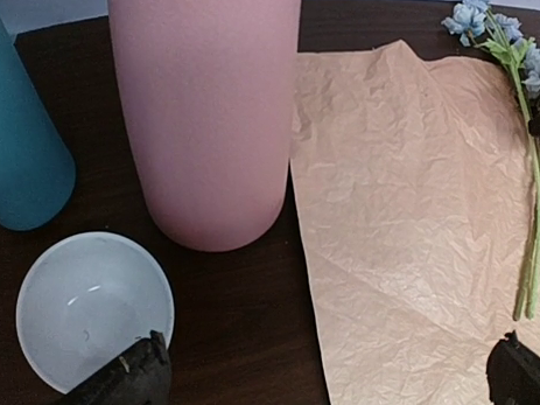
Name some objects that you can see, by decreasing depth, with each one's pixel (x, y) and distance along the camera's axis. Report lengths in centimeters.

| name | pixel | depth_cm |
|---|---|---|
| blue artificial flower | [511, 27] | 57.5 |
| blue artificial flower | [465, 19] | 54.6 |
| white bowl | [89, 297] | 24.6 |

